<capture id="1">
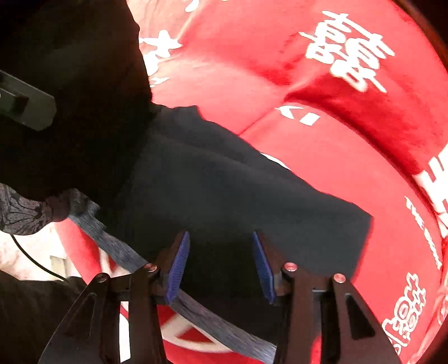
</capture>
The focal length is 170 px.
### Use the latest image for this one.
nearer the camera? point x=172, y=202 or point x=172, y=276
point x=172, y=276

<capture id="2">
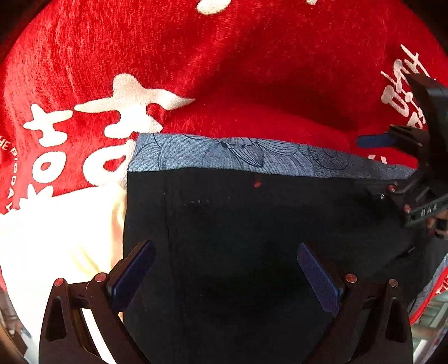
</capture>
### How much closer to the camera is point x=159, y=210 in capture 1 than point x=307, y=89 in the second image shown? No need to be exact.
32 mm

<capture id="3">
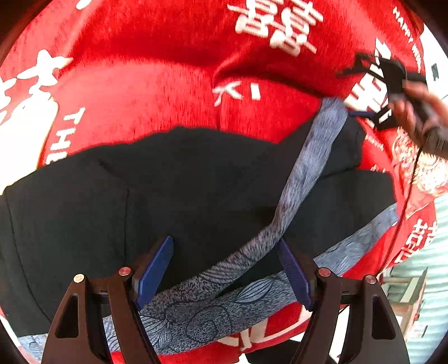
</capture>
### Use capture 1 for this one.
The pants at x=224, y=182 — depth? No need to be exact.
147 mm

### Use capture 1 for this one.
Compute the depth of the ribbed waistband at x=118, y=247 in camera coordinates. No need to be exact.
130 mm

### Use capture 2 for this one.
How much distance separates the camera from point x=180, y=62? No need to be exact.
144 mm

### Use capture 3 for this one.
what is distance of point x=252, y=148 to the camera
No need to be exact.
167 mm

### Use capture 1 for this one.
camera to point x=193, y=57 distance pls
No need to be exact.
290 mm

